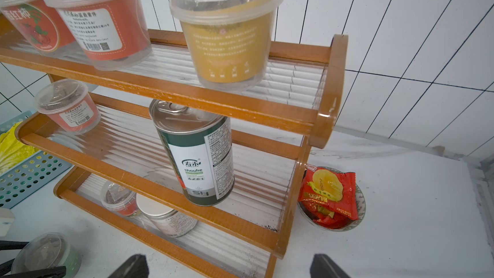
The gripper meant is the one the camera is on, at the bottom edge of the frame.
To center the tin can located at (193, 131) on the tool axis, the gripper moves 32 mm left and 31 mm up.
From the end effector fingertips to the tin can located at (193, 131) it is 103 mm.
